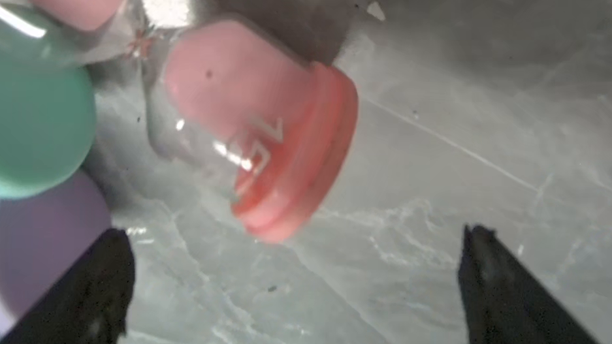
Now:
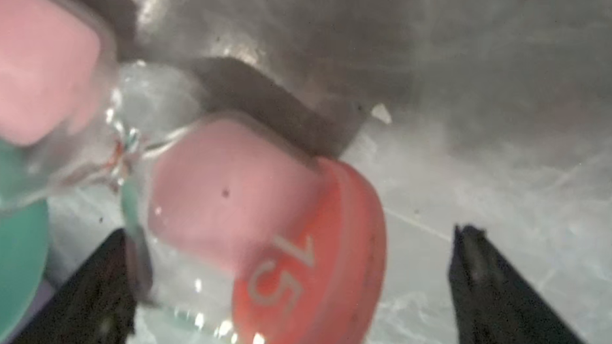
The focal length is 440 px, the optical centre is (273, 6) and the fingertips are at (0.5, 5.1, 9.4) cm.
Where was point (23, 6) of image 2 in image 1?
out of view
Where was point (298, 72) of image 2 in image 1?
out of view
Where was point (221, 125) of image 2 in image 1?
[222, 24]
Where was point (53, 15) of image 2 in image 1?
out of view
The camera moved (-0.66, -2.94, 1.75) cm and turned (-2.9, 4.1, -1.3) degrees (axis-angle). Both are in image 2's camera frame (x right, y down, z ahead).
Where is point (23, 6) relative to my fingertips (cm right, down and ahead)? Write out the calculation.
Same point in image 1: out of view, so can't triangulate
Estimated depth ~ 8.0 cm
Right of the camera = (x - centre x) * depth / focal length = (23 - 273) * 8.0 / 440 = -4.5 cm
Down from the camera = (y - centre y) * depth / focal length = (6 - 6) * 8.0 / 440 = 0.0 cm
Offset = (right, down, depth) - fingertips = (-4.5, 0.0, 8.0) - (0.5, 5.1, 9.4) = (-5.0, -5.1, -1.4) cm
Would closing now pinch that exact spot? no
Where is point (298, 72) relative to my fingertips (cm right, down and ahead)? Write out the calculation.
Same point in image 1: out of view, so can't triangulate
Estimated depth ~ 10.3 cm
Right of the camera = (x - centre x) * depth / focal length = (298 - 273) * 10.3 / 440 = 0.6 cm
Down from the camera = (y - centre y) * depth / focal length = (72 - 6) * 10.3 / 440 = 1.5 cm
Offset = (right, down, depth) - fingertips = (0.6, 1.5, 10.3) - (0.5, 5.1, 9.4) = (0.1, -3.6, 0.9) cm
Would closing now pinch that exact spot? no
